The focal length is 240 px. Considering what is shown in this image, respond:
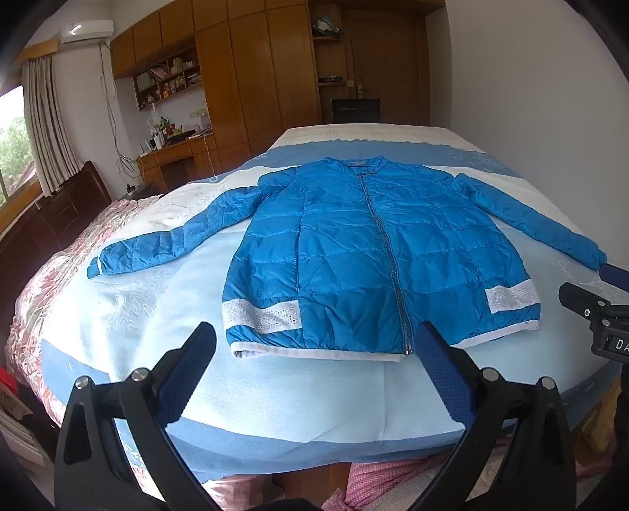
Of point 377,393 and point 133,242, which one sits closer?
point 377,393

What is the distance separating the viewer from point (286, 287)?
1.026 ft

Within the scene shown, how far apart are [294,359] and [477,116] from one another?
2.10 meters

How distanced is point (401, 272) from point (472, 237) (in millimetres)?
165

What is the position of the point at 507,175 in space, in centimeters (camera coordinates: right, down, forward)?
(67.1, -28.8, 59.6)

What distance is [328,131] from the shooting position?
1.07 meters

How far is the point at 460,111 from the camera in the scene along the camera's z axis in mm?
1549

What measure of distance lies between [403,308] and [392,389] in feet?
0.33

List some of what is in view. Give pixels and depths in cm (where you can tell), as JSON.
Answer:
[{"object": "dark wooden headboard", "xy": [47, 220]}, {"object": "blue quilted jacket", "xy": [353, 243], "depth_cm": 35.7}, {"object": "desk", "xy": [176, 153], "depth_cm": 215.8}]

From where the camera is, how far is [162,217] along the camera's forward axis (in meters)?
0.55

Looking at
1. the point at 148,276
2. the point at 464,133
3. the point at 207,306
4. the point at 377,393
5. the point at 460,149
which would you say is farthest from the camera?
the point at 464,133

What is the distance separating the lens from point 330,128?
1.14 metres

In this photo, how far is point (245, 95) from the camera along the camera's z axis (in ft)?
5.98

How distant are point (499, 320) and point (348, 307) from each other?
20.3 cm

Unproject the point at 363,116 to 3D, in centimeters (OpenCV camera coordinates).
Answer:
(41.4, -121.8, 178.0)

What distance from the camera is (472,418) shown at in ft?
0.16

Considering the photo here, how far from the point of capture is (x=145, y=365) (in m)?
0.24

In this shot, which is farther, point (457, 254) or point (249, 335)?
point (457, 254)
